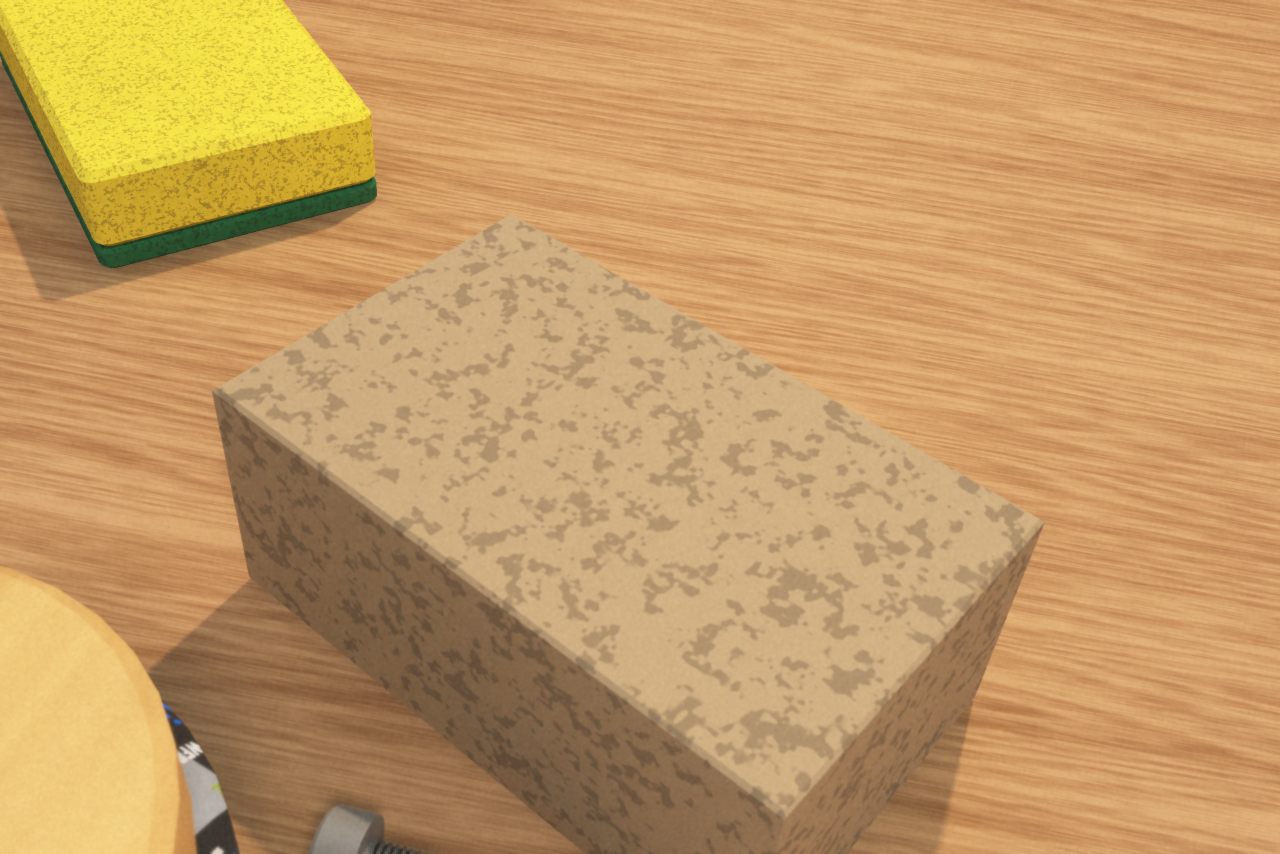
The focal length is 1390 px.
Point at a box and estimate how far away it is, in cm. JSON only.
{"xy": [619, 552], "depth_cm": 22.0}
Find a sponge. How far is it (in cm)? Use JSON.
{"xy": [186, 118], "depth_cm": 34.5}
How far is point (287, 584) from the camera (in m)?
0.27
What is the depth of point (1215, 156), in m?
0.42
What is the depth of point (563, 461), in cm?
23.4
